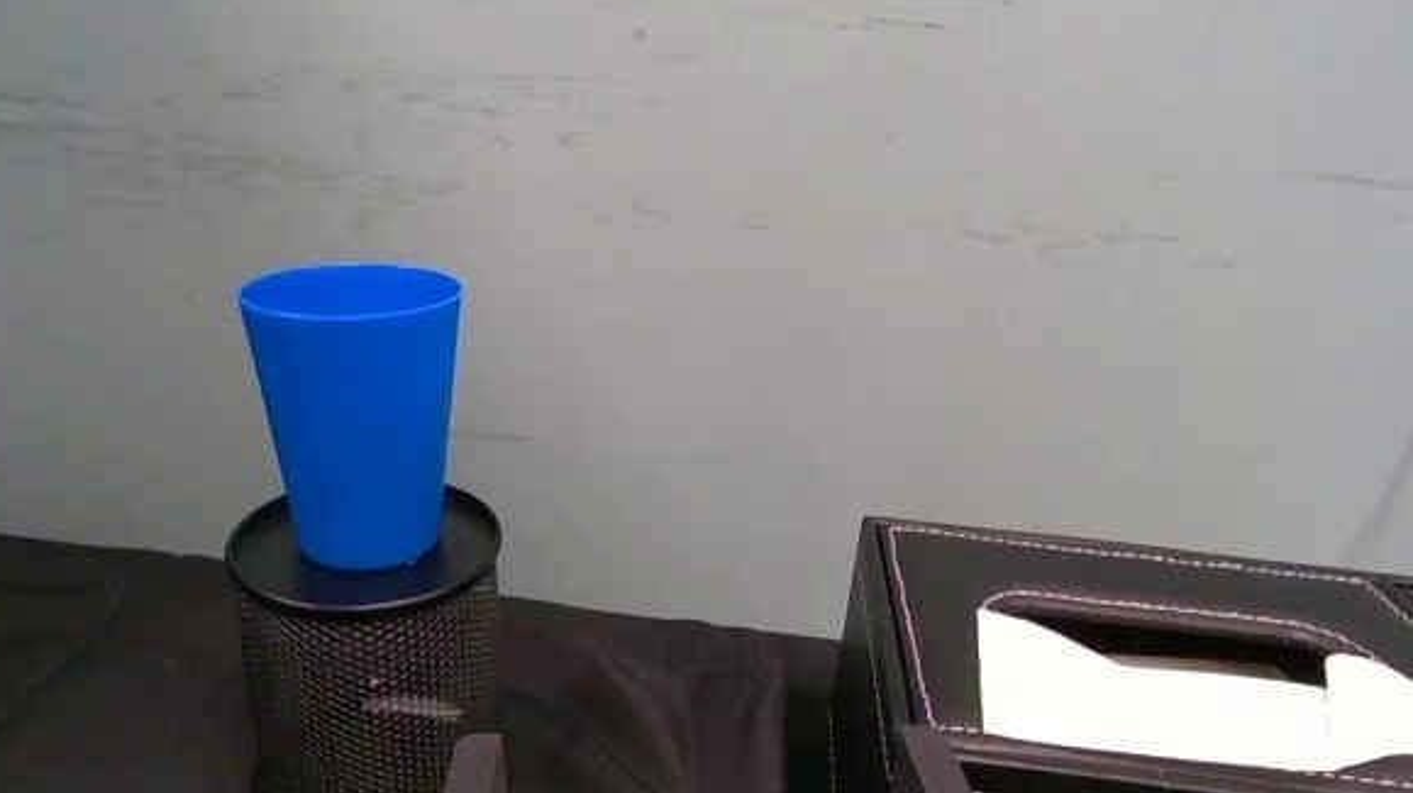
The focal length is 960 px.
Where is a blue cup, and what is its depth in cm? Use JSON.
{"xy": [352, 345], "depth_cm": 25.3}
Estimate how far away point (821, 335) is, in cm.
69.1
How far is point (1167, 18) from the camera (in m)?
0.588
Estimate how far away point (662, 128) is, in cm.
64.8
